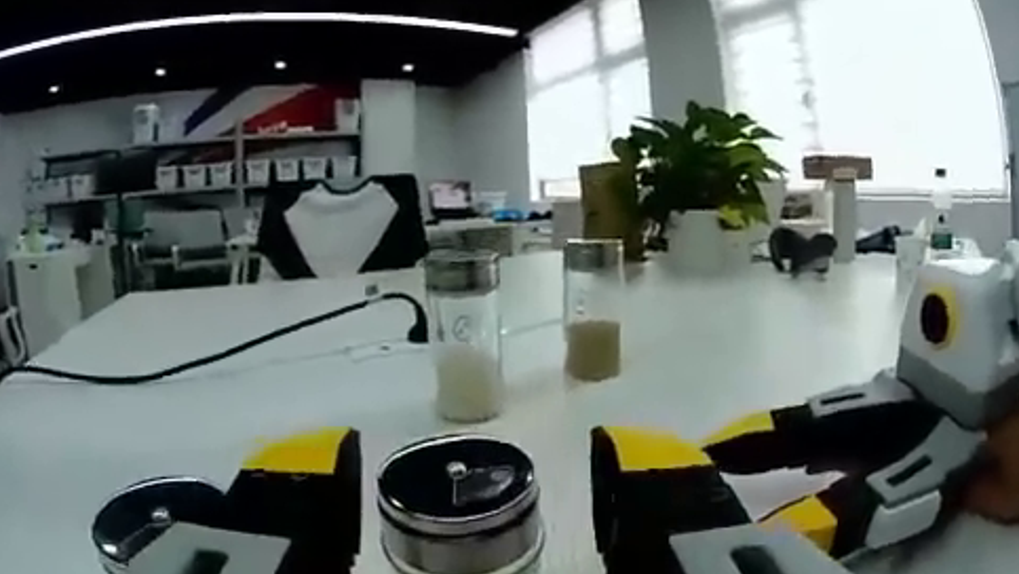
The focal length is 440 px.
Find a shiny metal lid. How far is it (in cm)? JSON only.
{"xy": [450, 271], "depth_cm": 29.8}
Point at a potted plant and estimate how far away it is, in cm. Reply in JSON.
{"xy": [703, 167], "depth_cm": 82.3}
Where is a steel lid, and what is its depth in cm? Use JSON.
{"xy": [458, 484], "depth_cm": 9.9}
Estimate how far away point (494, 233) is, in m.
3.204
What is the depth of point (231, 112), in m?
4.560
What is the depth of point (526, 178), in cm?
451.7
